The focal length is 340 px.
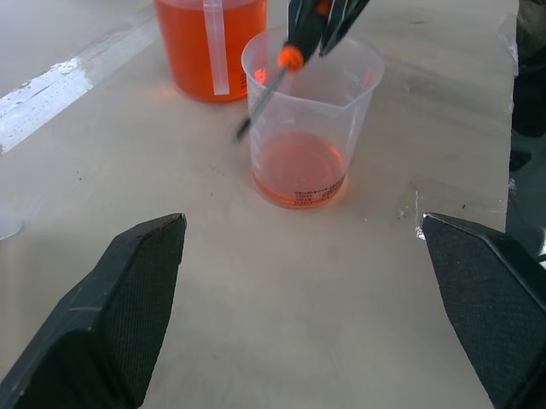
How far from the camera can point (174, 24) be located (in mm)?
240

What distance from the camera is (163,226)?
8.4 cm

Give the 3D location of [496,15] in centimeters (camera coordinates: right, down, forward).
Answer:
(25.6, -21.8, 39.3)

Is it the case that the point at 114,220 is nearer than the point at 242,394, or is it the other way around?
the point at 242,394

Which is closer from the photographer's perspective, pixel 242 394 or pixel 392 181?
pixel 242 394

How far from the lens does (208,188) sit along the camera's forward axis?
0.706 feet

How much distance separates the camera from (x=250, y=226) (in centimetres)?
20.0

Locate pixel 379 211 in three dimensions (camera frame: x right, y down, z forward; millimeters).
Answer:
(66, 4, 212)

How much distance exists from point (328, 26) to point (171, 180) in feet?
0.418

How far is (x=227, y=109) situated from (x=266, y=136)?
85 mm

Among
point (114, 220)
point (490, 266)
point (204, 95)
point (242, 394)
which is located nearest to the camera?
point (490, 266)

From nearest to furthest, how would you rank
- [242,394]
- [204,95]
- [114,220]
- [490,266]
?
[490,266] → [242,394] → [114,220] → [204,95]

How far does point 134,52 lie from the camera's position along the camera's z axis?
1.027 ft

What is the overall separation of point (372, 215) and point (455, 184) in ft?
0.226

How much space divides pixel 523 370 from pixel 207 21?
24.5cm

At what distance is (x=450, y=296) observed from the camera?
8.5 centimetres

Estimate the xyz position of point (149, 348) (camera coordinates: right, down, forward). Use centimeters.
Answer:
(-2.6, 3.0, 7.2)

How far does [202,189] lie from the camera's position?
0.215 meters

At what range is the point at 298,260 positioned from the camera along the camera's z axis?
7.38 inches

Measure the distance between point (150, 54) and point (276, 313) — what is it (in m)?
0.266

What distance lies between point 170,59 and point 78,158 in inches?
4.11

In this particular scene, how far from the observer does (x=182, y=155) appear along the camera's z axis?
0.232 m

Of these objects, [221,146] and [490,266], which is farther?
[221,146]
